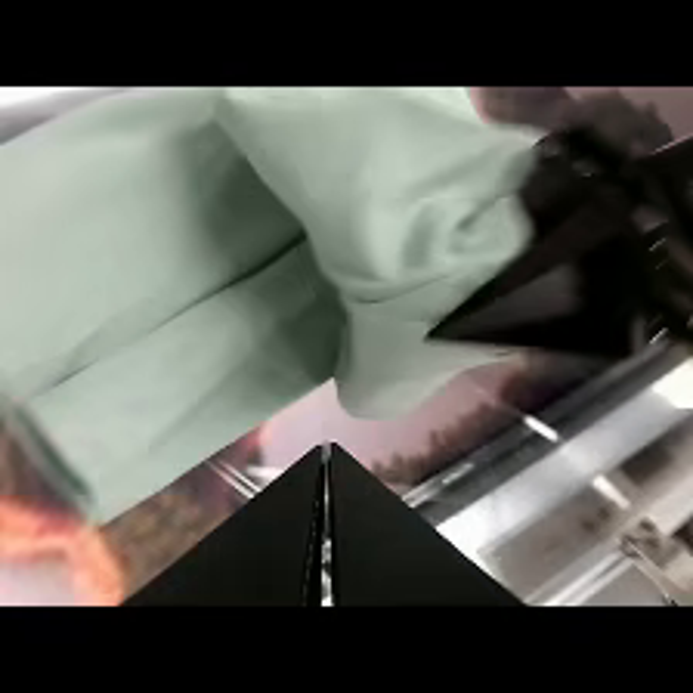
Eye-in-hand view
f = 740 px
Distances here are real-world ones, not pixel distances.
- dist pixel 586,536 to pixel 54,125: 49.3 centimeters.
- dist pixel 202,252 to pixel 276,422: 11.9 centimeters.
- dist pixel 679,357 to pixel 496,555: 23.6 centimeters.
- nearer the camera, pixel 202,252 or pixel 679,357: Pixel 202,252.
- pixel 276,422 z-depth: 46.2 centimeters.
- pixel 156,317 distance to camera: 40.2 centimeters.
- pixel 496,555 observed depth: 56.1 centimeters.
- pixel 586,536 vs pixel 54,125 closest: Pixel 54,125.
